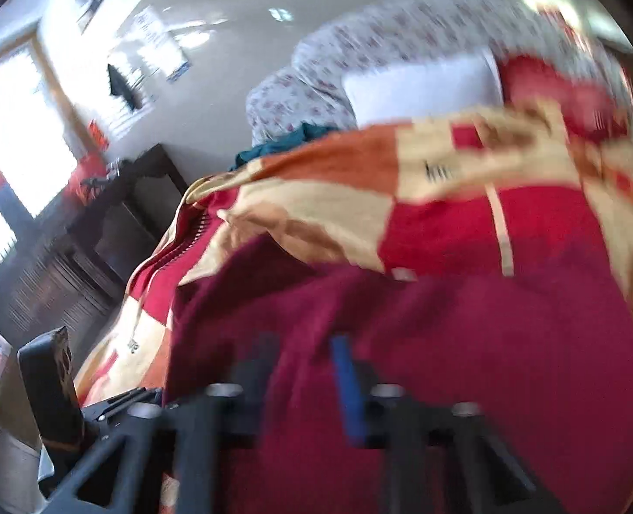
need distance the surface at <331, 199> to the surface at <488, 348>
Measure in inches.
approx 10.1 in
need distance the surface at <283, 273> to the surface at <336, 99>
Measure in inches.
approx 25.5 in
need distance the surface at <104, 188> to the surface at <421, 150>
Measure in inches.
approx 62.8 in
